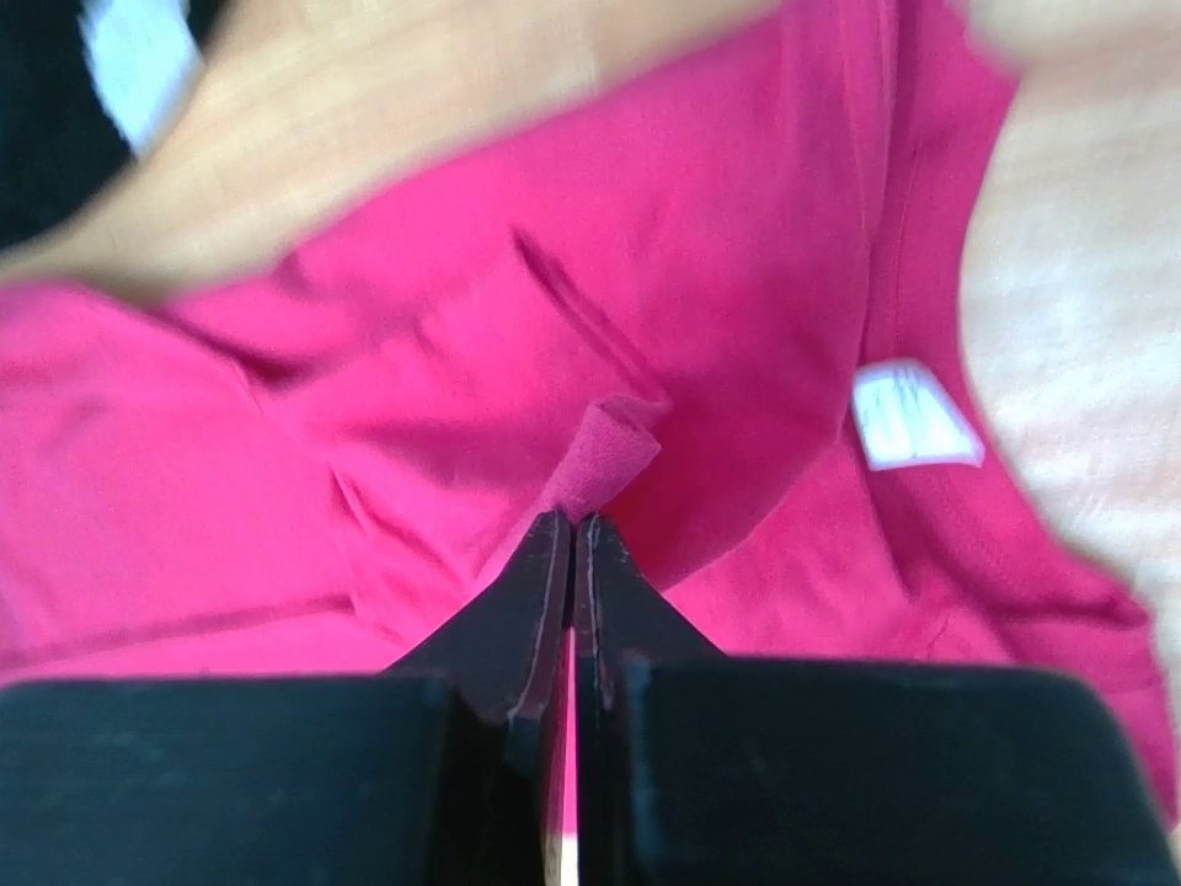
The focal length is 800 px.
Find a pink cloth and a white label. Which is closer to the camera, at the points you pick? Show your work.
Pink cloth: at (212, 487), depth ≈ 34.1 cm
White label: at (917, 432), depth ≈ 22.0 cm
Depths: 22.0 < 34.1
Closer: white label
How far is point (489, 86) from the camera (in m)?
0.249
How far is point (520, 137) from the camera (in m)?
0.246
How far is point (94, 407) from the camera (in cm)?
35.8
